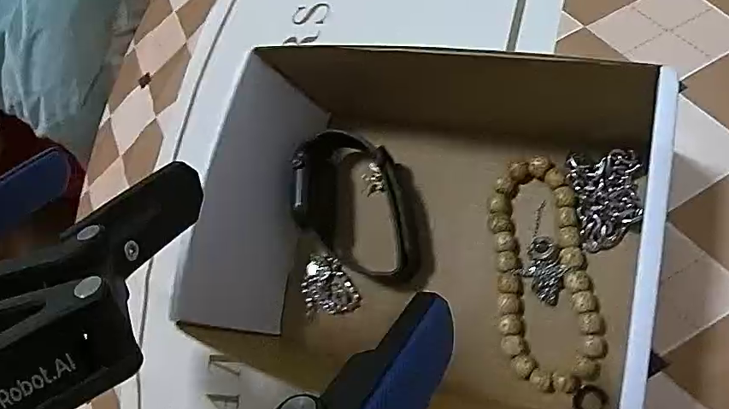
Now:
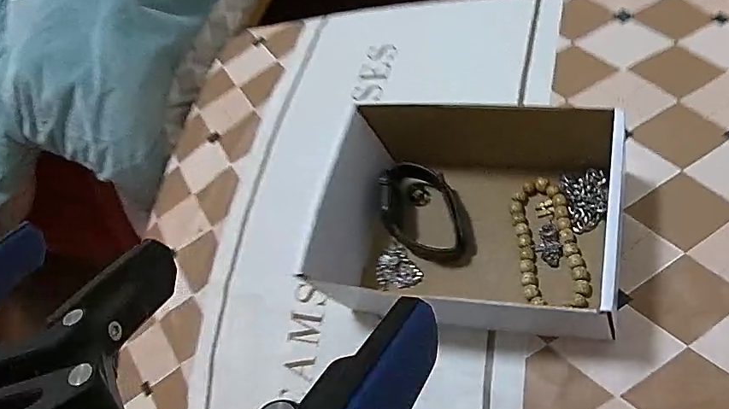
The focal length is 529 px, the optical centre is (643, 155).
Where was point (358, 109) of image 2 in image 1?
[264, 55]
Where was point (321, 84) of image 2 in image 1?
[259, 6]
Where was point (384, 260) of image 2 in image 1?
[311, 271]
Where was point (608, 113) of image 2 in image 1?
[649, 70]
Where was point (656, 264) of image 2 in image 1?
[710, 310]
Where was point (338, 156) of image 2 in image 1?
[224, 132]
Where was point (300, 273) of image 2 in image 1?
[177, 319]
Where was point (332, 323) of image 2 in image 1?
hidden
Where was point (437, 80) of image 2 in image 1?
out of view
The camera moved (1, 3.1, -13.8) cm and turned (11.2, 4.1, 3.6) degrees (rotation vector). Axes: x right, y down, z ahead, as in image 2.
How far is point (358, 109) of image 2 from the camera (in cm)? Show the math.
Same point in image 1: (264, 55)
Lens distortion: too large to triangulate
Depth ≈ 31.0 cm
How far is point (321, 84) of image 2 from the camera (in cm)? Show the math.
Same point in image 1: (259, 6)
Lens distortion: too large to triangulate
Depth ≈ 40.6 cm
